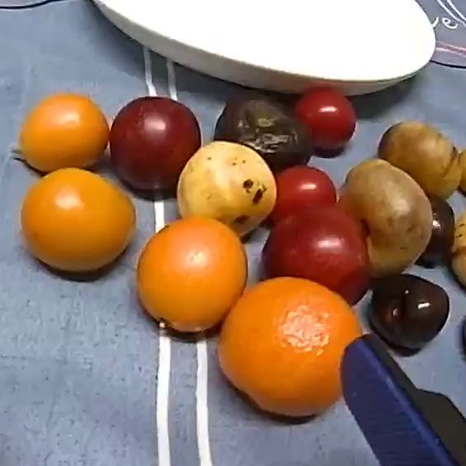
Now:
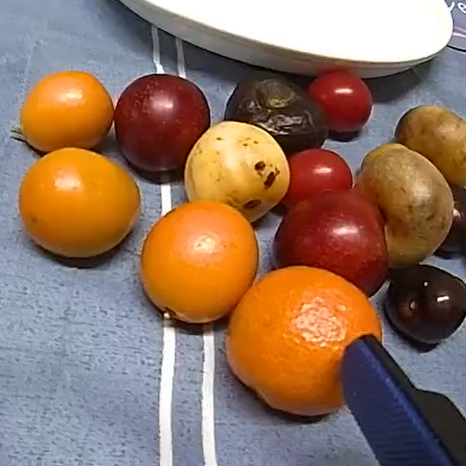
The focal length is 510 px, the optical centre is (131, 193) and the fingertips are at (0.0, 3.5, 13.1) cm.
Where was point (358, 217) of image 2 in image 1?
[341, 230]
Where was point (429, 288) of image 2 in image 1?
[410, 296]
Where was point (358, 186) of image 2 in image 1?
[342, 201]
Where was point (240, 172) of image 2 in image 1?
[229, 190]
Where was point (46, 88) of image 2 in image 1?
[45, 110]
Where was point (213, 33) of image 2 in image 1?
[203, 55]
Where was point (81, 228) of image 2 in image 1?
[80, 243]
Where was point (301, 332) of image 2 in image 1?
[287, 338]
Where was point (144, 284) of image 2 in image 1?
[140, 296]
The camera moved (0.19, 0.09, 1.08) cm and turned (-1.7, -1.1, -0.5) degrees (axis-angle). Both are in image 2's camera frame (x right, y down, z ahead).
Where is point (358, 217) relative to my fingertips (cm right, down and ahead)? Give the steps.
Match in image 1: (341, 230)
Lens distortion: too large to triangulate
Depth by eye: about 15.4 cm
Right of the camera: about 7.4 cm
Down from the camera: about 0.8 cm
Offset = (right, down, depth) - fingertips = (7.4, 0.8, 15.4) - (0.0, 3.5, 13.1) = (7.4, -2.7, 2.3) cm
Between the fingers? no
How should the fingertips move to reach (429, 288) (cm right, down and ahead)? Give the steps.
Match in image 1: (410, 296)
Lens distortion: too large to triangulate
Depth by eye: about 15.1 cm
Right of the camera: about 10.2 cm
Down from the camera: about 3.3 cm
Offset = (right, down, depth) - fingertips = (10.2, 3.3, 15.1) - (0.0, 3.5, 13.1) = (10.2, -0.2, 2.0) cm
Between the fingers? no
